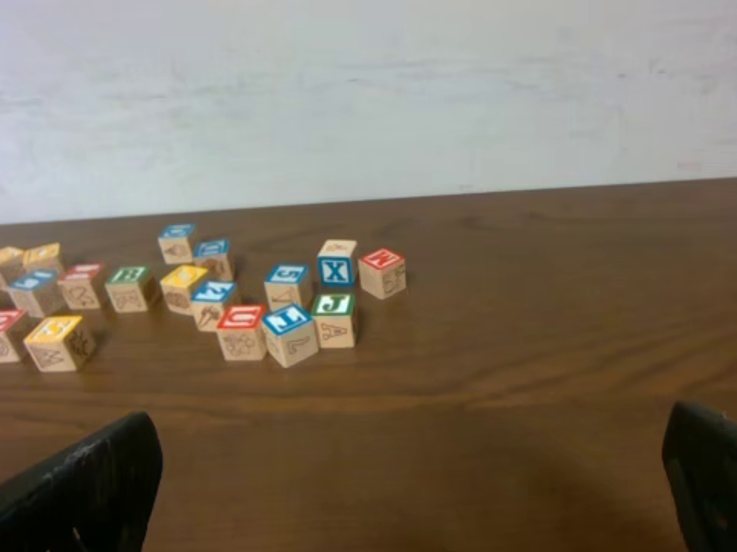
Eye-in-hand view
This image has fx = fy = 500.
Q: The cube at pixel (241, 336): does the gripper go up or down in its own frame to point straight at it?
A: You'd move down.
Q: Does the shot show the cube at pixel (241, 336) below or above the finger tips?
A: The cube at pixel (241, 336) appears above the finger tips in the shot.
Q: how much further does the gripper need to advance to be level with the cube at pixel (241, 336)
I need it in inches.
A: Approx. 9.4 inches.
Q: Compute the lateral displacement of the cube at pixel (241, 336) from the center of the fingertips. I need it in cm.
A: Something like 11.8 centimetres to the left.
